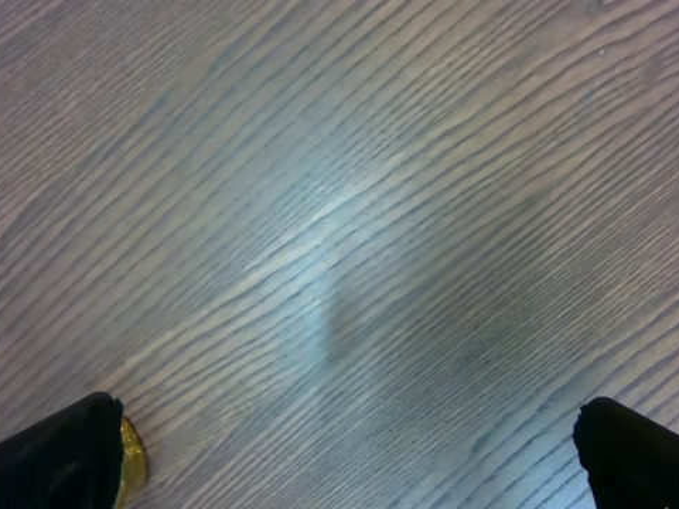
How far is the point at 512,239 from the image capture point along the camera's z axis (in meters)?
0.27

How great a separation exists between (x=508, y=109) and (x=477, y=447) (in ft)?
0.66

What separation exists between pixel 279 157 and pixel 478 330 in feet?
0.52

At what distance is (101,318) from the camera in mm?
292

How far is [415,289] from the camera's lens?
0.27m

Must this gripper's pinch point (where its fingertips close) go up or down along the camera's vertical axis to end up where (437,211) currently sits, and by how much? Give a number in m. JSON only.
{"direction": "up", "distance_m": 0.060}

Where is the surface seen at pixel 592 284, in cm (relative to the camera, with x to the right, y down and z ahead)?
(14.7, 1.8, 25.9)

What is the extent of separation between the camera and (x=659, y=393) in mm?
254

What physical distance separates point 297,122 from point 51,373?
0.22 metres

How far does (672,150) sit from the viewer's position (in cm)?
25.6

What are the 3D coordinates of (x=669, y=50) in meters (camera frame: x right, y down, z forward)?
(0.194, -0.120, 0.257)

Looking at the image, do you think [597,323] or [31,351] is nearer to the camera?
[597,323]

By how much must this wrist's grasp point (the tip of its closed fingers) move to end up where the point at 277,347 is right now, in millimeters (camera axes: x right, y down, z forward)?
(-41, 21, 185)

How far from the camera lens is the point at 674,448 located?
69mm

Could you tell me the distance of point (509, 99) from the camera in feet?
0.87

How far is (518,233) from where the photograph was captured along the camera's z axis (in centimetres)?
26.5

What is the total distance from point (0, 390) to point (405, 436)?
256mm

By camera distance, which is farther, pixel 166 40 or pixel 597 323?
pixel 166 40

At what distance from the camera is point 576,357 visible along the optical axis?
10.23 inches

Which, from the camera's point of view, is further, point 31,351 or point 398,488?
point 31,351

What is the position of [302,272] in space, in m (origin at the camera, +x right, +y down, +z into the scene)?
(-0.022, 0.011, 0.279)

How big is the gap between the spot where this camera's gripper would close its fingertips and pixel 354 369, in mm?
183

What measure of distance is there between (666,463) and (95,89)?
33.5 cm

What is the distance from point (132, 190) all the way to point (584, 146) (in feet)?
0.91

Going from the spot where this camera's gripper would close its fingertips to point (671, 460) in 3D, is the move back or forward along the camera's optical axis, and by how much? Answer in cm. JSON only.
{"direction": "back", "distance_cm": 2.7}
